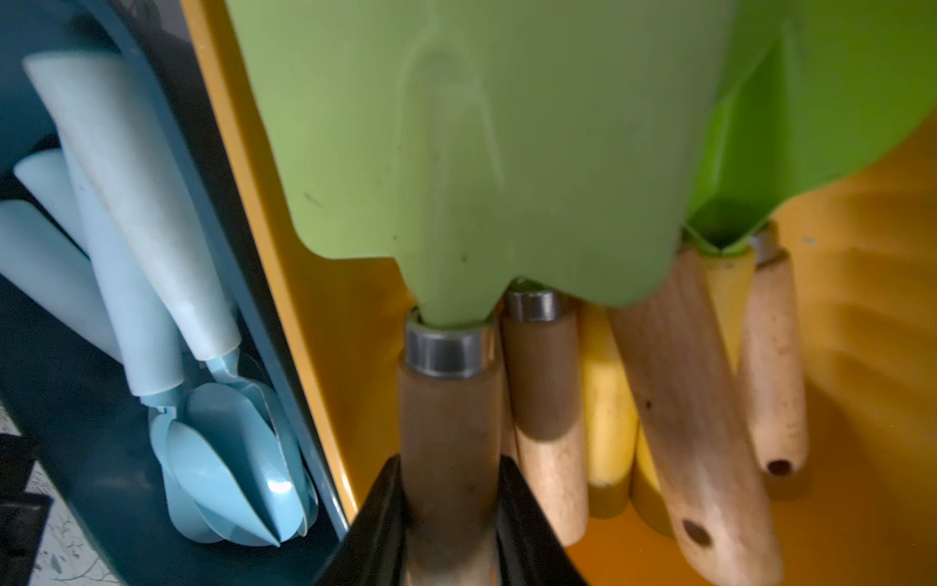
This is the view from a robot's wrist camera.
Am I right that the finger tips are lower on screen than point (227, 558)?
no
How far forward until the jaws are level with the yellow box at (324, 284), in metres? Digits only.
0.021
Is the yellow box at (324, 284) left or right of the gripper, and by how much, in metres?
left by 0.038
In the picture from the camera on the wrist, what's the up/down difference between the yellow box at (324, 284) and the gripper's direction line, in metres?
up by 0.047
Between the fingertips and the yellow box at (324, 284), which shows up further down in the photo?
the fingertips
